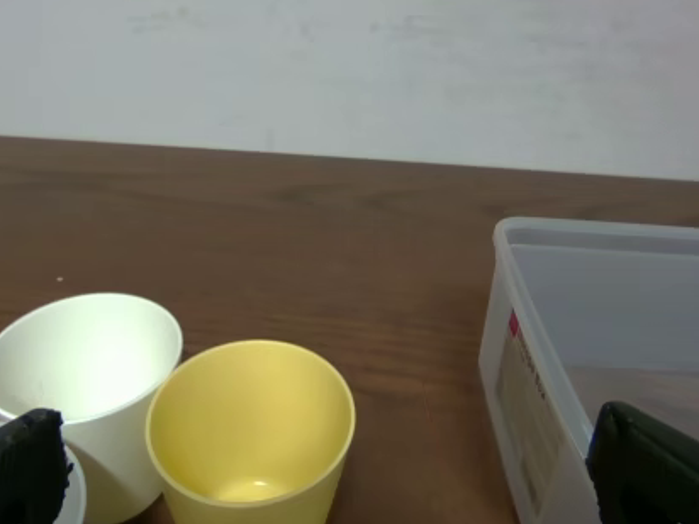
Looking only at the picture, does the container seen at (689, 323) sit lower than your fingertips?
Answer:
No.
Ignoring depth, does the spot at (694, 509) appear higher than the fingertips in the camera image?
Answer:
No.
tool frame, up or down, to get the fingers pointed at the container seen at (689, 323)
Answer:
Move the gripper down.
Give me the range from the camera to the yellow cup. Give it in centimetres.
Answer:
25 centimeters or so.
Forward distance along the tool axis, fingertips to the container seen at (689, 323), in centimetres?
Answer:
21 centimeters more.
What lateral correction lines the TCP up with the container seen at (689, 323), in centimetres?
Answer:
Just about 23 centimeters right.
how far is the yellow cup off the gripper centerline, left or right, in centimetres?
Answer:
From here, 3 centimeters left.
